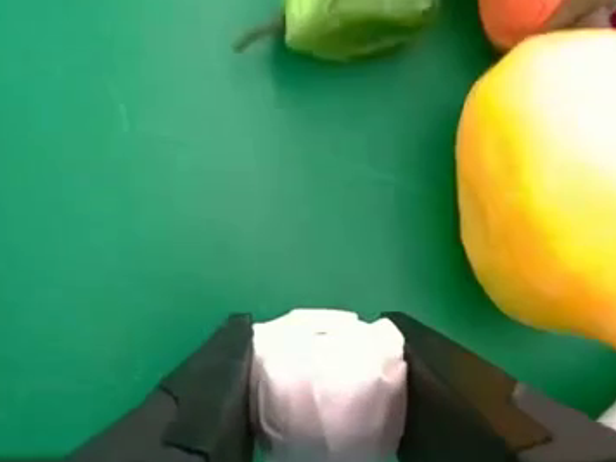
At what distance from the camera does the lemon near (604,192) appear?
4.2 in
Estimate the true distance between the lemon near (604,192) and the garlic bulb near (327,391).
2.5 in
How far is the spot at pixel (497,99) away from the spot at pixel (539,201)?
1.0 in
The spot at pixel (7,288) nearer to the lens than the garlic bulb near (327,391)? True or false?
false
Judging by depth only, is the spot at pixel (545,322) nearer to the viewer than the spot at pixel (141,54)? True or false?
true
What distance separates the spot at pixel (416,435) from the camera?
3.4 in
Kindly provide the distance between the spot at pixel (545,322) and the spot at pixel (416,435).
1.9 in
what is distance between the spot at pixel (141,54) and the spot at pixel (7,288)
2.7 in
